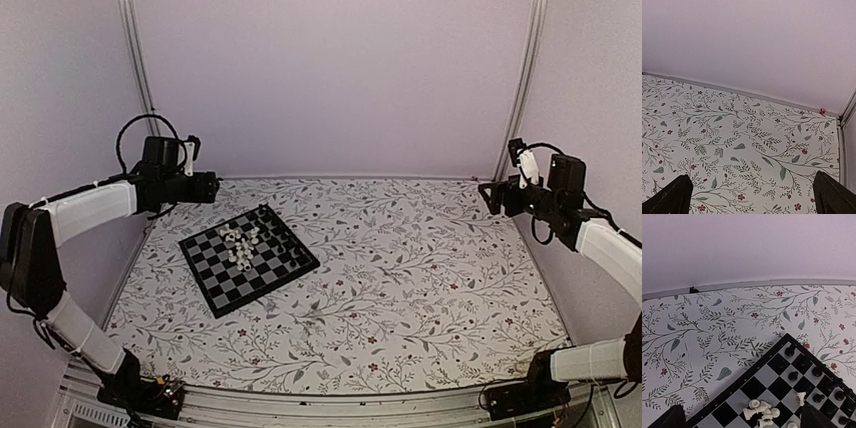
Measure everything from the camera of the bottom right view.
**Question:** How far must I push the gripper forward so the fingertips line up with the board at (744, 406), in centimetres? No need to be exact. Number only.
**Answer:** 11

